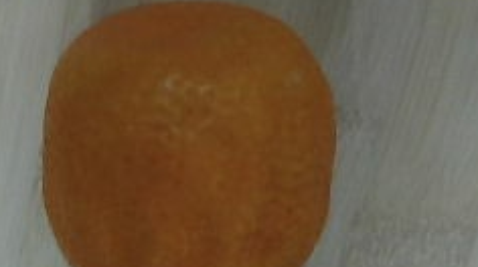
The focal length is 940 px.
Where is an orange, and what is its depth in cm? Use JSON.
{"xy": [189, 124], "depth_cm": 20.0}
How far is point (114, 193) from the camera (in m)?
0.203
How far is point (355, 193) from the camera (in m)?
0.279
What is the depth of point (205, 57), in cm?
21.2
